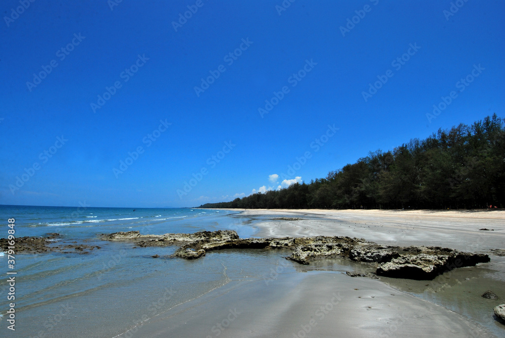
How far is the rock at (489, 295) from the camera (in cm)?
490.0
